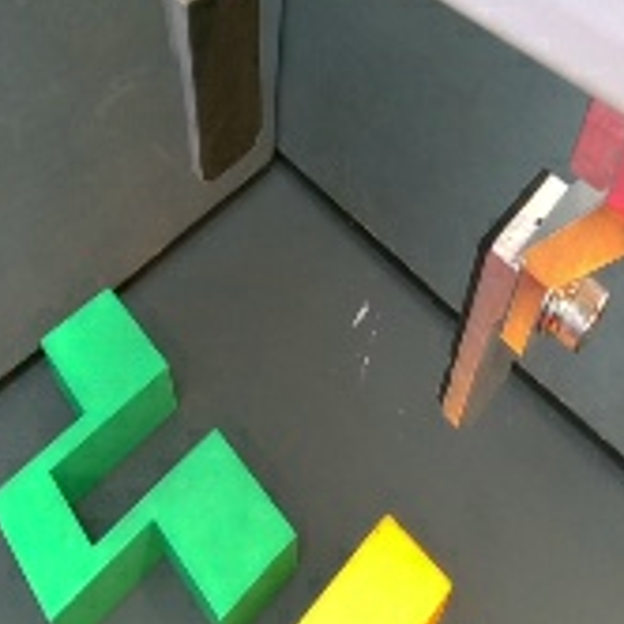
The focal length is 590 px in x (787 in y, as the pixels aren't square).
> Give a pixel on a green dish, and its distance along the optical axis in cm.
I can't spot any green dish.
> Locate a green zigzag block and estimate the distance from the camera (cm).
223,528, 27 cm
